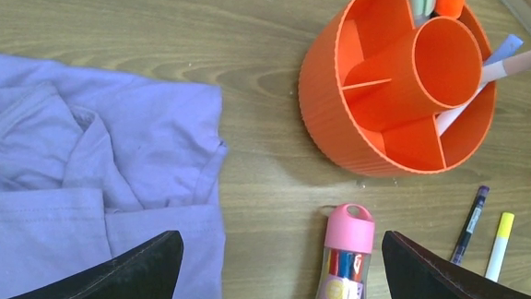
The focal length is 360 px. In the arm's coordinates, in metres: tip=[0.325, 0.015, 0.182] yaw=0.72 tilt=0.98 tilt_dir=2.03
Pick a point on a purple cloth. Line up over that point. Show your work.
Purple cloth: at (112, 156)
Where the gripper would land: (227, 228)
Error right in the image ≈ -0.078 m
Error up in the image ≈ 0.051 m
Image right, in the arm's axes = (cos(yaw), sin(yaw)) = (cos(0.72), sin(0.72)) = (0.752, 0.659)
Image up, in the arm's axes = (-sin(yaw), cos(yaw)) = (-0.659, 0.752)
Move = error right × image right + error up × image up = -0.078 × (0.752, 0.659) + 0.051 × (-0.659, 0.752) = (-0.092, -0.013) m
New position = tip + move = (0.325, 0.015) + (-0.092, -0.013) = (0.233, 0.002) m
Distance to move = √((-0.092)² + (-0.013)²) = 0.093 m
Lined up before the move (within 0.02 m)? 0.093 ≥ 0.02, so no
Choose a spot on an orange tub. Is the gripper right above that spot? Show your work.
Orange tub: at (342, 99)
Where the gripper would land: (227, 228)
Error right in the image ≈ 0.066 m
Error up in the image ≈ 0.087 m
Image right, in the arm's axes = (cos(yaw), sin(yaw)) = (cos(0.72), sin(0.72)) = (0.752, 0.659)
Image up, in the arm's axes = (-sin(yaw), cos(yaw)) = (-0.659, 0.752)
Move = error right × image right + error up × image up = 0.066 × (0.752, 0.659) + 0.087 × (-0.659, 0.752) = (-0.008, 0.109) m
New position = tip + move = (0.325, 0.015) + (-0.008, 0.109) = (0.317, 0.124) m
Distance to move = √((-0.008)² + 0.109²) = 0.109 m
Lined up (within 0.02 m)? 0.109 ≥ 0.02, so no
